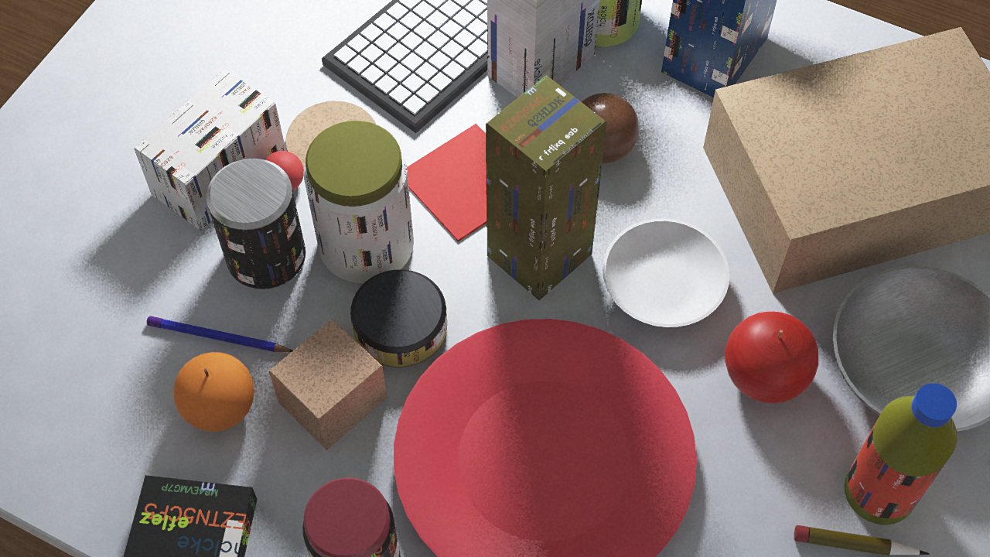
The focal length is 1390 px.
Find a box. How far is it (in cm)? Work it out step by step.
Location: (857, 157)
Opposite edges: (833, 59), (885, 262)
Size in pixels = √((885 - 833)² + (262 - 59)²) = 210 px
Actual size ≈ 19.4 cm
Distance from the camera = focal length · actual size / size in pixels = 1390 · 19.4 / 210 = 128.4 cm
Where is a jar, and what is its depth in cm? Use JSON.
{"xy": [359, 200], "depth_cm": 116.9}
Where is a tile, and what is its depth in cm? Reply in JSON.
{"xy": [454, 182], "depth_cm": 133.8}
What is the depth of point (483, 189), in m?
1.33
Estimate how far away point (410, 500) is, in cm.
115.8
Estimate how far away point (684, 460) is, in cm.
117.7
